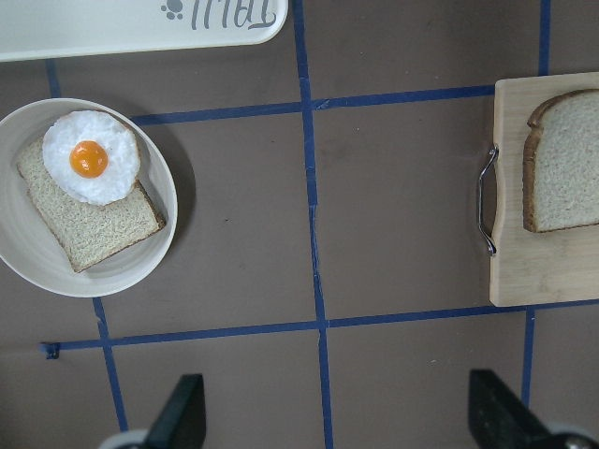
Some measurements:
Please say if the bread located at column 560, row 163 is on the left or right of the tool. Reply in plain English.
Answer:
With the gripper as reference, the bread located at column 560, row 163 sits to the right.
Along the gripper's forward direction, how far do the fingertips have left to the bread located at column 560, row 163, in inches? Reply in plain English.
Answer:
The bread located at column 560, row 163 lies ahead of the gripper tips, along the gripper axis, by 10.9 in.
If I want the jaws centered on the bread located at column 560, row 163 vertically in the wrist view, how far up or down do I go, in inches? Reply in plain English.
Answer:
The up/down move of the end effector in its own frame that lines it up with the bread located at column 560, row 163 is 3.5 in up.
